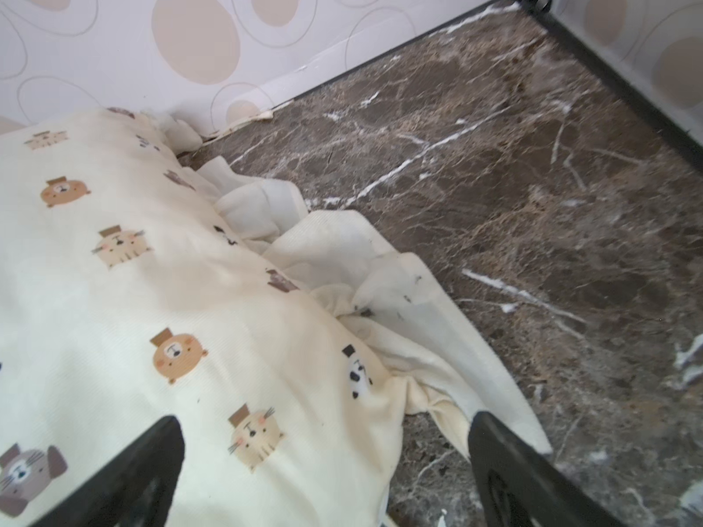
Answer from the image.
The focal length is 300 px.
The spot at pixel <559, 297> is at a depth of 23 cm.
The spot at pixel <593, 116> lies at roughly 29 cm from the camera.
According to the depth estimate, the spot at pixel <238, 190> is 30 cm from the camera.
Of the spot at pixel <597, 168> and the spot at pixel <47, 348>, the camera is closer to the spot at pixel <47, 348>.
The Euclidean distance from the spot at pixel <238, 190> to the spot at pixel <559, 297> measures 30 cm.
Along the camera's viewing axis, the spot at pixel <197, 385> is 16 cm out.
